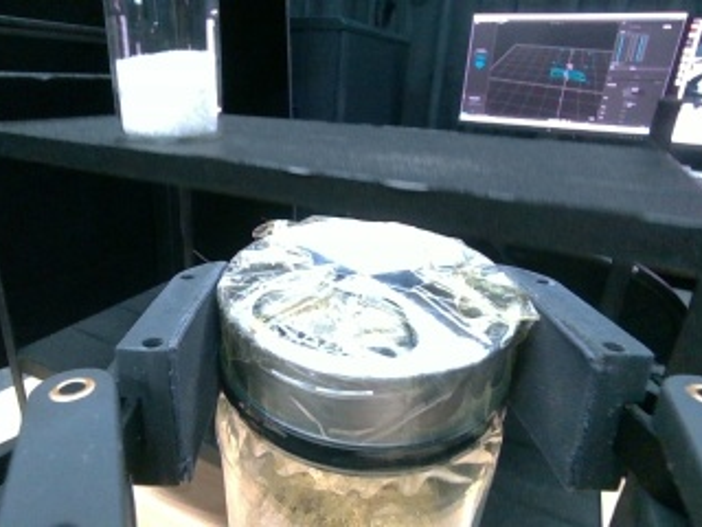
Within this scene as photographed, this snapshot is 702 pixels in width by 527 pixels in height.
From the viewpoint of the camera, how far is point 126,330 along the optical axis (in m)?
0.640

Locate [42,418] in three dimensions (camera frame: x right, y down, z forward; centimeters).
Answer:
(-4.0, 2.0, 5.8)

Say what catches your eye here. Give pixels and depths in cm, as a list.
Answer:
- monitor (564,71): 173.3 cm
- jar (369,372): 7.0 cm

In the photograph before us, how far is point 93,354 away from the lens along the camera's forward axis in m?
0.581

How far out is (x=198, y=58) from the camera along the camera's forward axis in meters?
0.252

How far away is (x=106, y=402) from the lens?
0.062 metres

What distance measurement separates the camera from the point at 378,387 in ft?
0.231

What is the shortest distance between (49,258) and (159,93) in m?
1.272

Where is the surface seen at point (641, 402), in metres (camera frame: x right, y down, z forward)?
(0.044, 0.021, 0.075)

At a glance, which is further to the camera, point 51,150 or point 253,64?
point 253,64

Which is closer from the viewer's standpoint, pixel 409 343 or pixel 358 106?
pixel 409 343

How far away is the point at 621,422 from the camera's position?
0.243 ft

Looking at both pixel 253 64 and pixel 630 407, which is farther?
pixel 253 64

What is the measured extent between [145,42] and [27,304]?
1297 millimetres

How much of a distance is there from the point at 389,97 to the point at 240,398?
2105 mm

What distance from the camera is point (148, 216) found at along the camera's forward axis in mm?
1596

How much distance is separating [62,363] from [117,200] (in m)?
1.033

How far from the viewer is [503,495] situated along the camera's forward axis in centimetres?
43.9
